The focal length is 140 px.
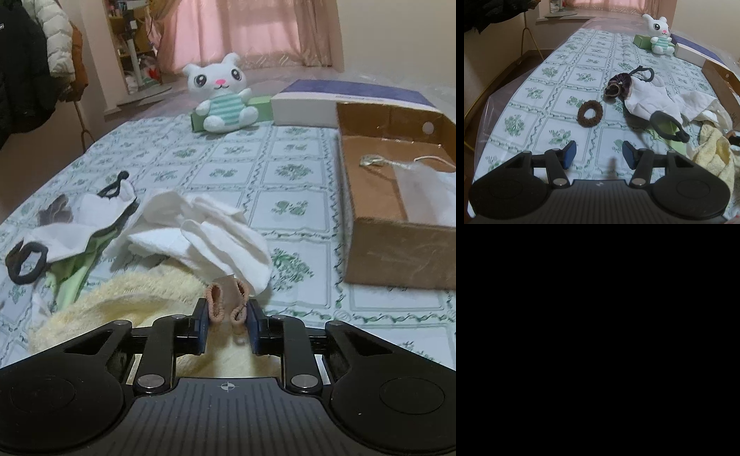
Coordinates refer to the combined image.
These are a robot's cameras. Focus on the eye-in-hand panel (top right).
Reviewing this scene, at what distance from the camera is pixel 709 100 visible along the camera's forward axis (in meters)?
0.227

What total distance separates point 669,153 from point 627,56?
16.09 inches

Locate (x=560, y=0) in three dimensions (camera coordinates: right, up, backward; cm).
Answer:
(-46.1, 126.6, -107.6)

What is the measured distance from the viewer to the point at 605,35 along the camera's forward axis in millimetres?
573

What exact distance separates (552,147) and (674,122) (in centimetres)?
20.1

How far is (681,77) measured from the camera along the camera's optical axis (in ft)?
1.292

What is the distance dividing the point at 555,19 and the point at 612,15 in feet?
2.206

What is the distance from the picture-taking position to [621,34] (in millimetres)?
622

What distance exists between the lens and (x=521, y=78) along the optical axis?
37.6 centimetres

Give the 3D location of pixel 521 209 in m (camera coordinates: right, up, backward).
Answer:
(-0.031, -0.039, -0.035)

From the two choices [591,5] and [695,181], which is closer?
[695,181]

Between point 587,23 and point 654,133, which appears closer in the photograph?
point 654,133

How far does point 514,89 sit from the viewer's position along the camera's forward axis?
31.7cm

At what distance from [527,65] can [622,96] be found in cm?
143.1

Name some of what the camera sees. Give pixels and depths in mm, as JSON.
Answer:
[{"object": "dark purple scrunchie", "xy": [618, 85], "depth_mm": 251}, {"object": "plush bunny", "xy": [659, 34], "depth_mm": 440}, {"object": "brown scrunchie", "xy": [590, 115], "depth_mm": 247}, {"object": "patterned desk", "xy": [560, 83], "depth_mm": 299}]

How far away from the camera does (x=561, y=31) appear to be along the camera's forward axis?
124.9 cm

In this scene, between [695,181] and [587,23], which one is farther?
[587,23]

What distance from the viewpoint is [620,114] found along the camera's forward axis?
256 millimetres
